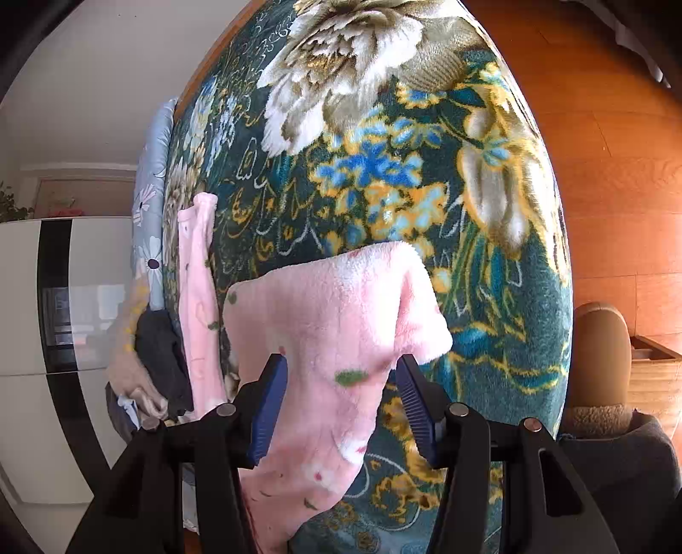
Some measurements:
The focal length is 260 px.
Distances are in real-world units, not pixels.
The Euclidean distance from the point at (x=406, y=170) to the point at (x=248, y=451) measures sixteen centimetres.
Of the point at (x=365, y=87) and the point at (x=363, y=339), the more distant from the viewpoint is the point at (x=365, y=87).
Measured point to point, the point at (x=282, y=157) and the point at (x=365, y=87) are ten centimetres apart.
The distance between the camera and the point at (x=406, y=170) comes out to fourteen centimetres.
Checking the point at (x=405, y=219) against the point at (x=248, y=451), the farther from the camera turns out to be the point at (x=405, y=219).
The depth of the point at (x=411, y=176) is fourteen centimetres.
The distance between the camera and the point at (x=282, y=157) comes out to twenty-one centimetres.
